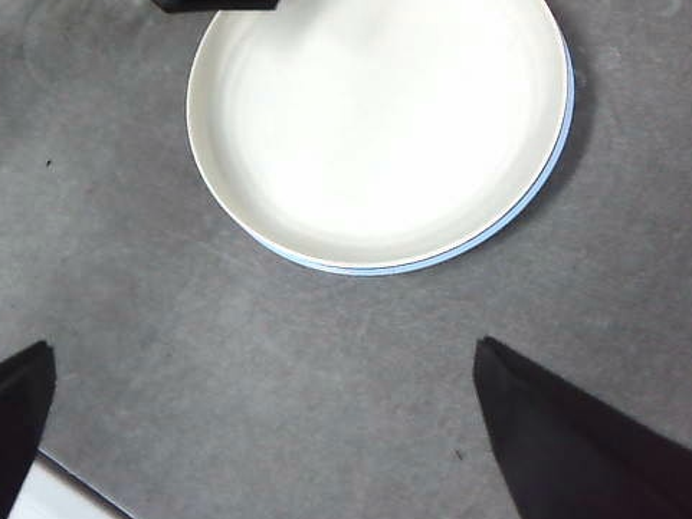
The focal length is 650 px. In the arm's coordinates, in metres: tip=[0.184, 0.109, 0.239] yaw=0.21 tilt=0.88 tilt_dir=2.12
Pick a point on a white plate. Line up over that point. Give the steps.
White plate: pixel (381, 92)
Going straight down, the gripper lands at: (432, 453)
Offset right in the picture ≈ -0.008 m
Offset up in the picture ≈ 0.195 m
Picture right, in the arm's axes = (cos(yaw), sin(yaw)) = (cos(0.21), sin(0.21)) = (0.978, 0.208)
Picture up, in the arm's axes = (-sin(yaw), cos(yaw)) = (-0.208, 0.978)
Move = offset right × picture right + offset up × picture up = -0.008 × (0.978, 0.208) + 0.195 × (-0.208, 0.978) = (-0.048, 0.189) m
New position = tip + move = (0.184, 0.109) + (-0.048, 0.189) = (0.136, 0.298) m
Distance to move = √((-0.048)² + 0.189²) = 0.195 m
Lined up to begin with (within 0.02 m)? 0.195 ≥ 0.02, so no
